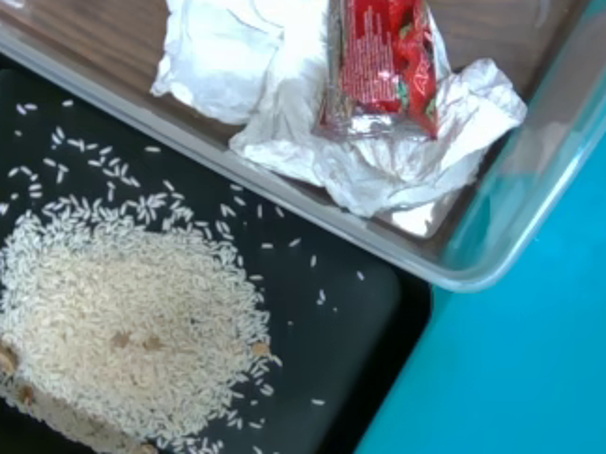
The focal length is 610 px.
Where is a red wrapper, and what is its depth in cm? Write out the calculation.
Pixel: (382, 83)
Endpoints: (328, 43), (432, 43)
Span in the image = 432 - 328 = 104 px
Actual span ≈ 4.8 cm
Depth = focal length * actual span / span in the image = 610 * 4.8 / 104 = 28.2 cm
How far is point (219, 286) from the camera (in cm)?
32.3
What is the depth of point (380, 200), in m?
0.284
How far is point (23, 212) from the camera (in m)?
0.323
